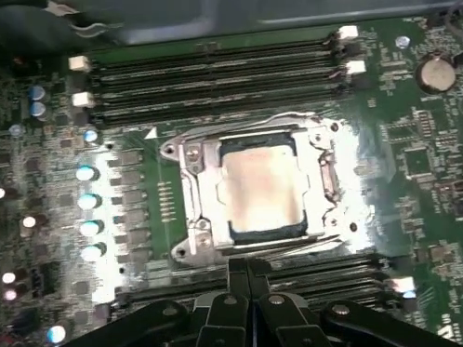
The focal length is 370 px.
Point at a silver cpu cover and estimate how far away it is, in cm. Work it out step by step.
Location: (259, 181)
Edge pixels: (184, 198), (335, 173)
Span in pixels = √((335 - 184)² + (198 - 173)²) = 153 px
Real span ≈ 8.3 cm
Distance from the camera = focal length × real span / span in pixels = 370 × 8.3 / 153 = 20.1 cm
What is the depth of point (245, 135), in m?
0.204
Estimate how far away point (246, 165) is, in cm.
19.7
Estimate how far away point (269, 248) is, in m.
0.195
